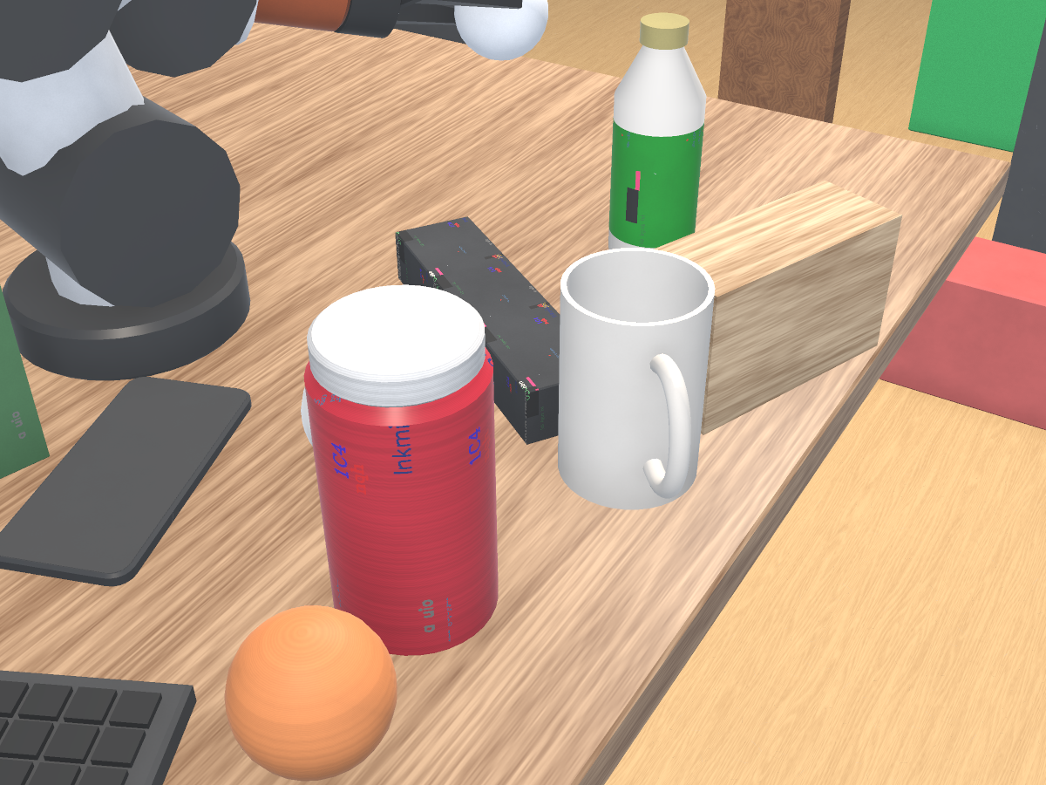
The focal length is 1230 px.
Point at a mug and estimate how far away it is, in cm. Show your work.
Position in the image: (632, 375)
Edges: (631, 509), (638, 247)
Span in pixels = √((638 − 631)² + (509 − 247)²) = 262 px
Actual span ≈ 13.2 cm
Depth = focal length × actual span ÷ span in pixels = 1230 × 13.2 ÷ 262 = 62.0 cm
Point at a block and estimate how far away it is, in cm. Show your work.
Position in the image: (791, 293)
Edges: (755, 208), (821, 373)
Span in pixels = √((821 − 755)² + (373 − 208)²) = 178 px
Actual span ≈ 10.4 cm
Depth = focal length × actual span ÷ span in pixels = 1230 × 10.4 ÷ 178 = 71.9 cm
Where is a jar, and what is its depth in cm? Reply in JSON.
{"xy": [406, 463], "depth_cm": 47.2}
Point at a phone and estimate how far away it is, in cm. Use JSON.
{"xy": [123, 482], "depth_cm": 62.7}
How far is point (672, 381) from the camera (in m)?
0.551
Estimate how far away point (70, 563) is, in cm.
57.9
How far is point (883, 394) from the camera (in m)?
1.971
